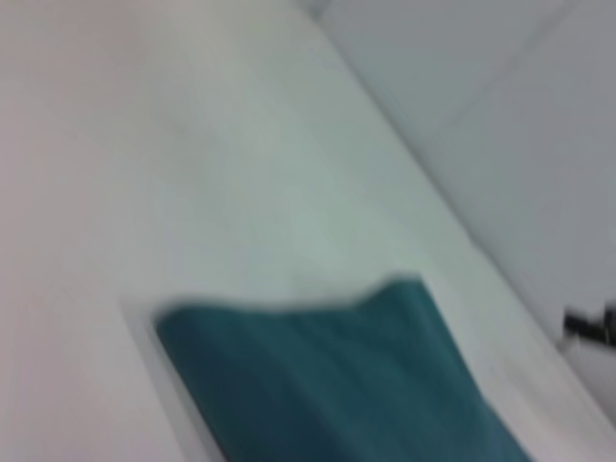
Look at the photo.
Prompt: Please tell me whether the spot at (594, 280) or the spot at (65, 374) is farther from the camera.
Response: the spot at (594, 280)

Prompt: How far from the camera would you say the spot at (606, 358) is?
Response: 79.8 cm

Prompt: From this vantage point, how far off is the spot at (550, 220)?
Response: 86.8 cm

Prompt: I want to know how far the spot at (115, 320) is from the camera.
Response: 28.7 cm

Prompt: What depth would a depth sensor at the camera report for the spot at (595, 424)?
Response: 75.6 cm

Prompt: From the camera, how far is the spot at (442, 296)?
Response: 66.8 cm

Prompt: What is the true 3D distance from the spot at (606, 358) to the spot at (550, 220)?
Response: 20.5 cm

